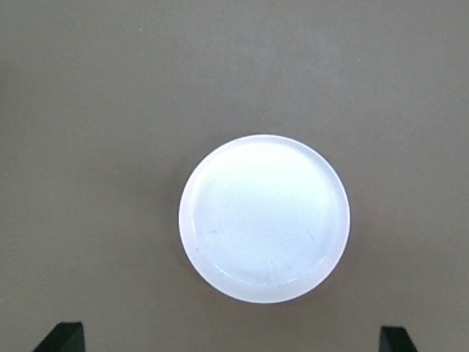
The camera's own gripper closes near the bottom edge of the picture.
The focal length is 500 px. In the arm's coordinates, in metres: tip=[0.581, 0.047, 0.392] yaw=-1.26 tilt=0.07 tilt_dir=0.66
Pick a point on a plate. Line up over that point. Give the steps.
Plate: pixel (264, 212)
Going straight down, the gripper lands at: (266, 193)
Offset right in the image ≈ -0.002 m
Offset up in the image ≈ -0.022 m
Image right, in the arm's axes = (cos(yaw), sin(yaw)) = (cos(-1.26), sin(-1.26)) = (0.306, -0.952)
Image up, in the arm's axes = (-sin(yaw), cos(yaw)) = (0.952, 0.306)
Move = offset right · image right + offset up · image up = -0.002 · (0.306, -0.952) + (-0.022) · (0.952, 0.306) = (-0.022, -0.005) m
Goal = tip + move = (0.581, 0.047) + (-0.022, -0.005) = (0.559, 0.042) m
Length of the move = √((-0.022)² + (-0.005)²) = 0.023 m
Lined up already (within 0.02 m)? 0.023 ≥ 0.02, so no
